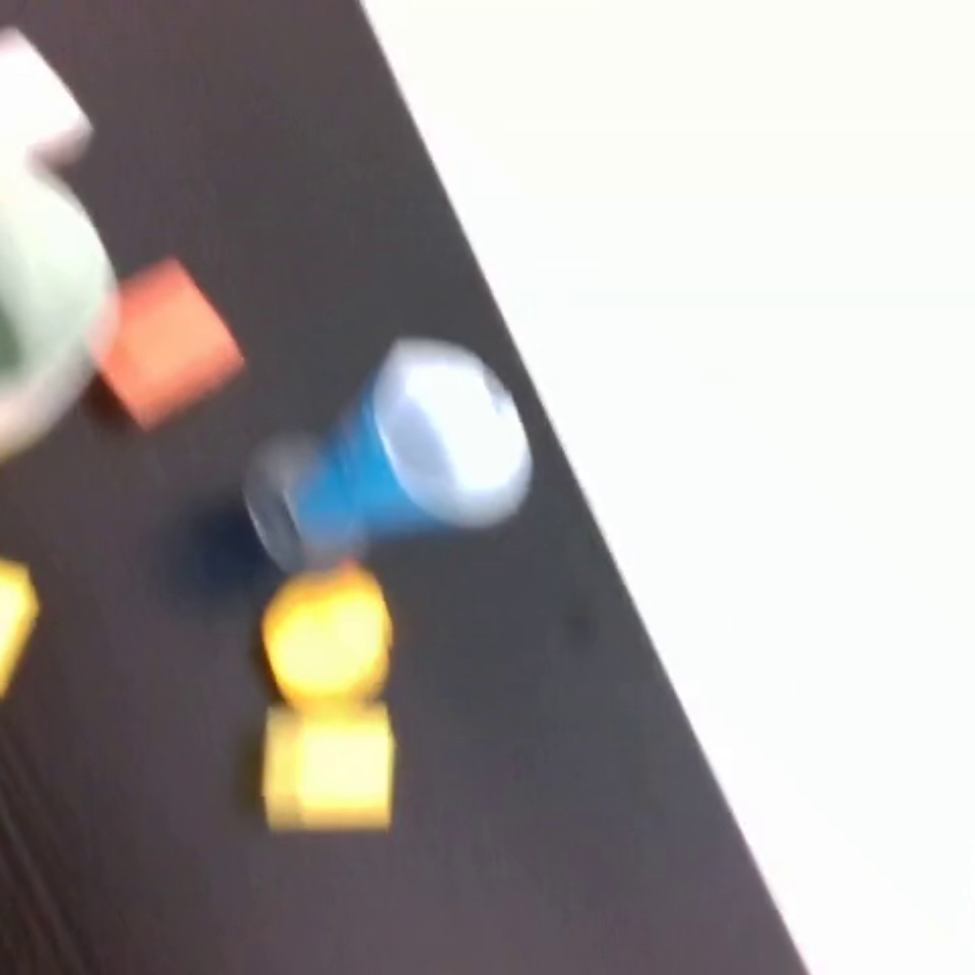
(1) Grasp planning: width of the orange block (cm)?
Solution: 5 cm
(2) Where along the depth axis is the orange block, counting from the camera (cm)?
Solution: 51 cm
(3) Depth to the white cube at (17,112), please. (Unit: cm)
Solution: 50 cm
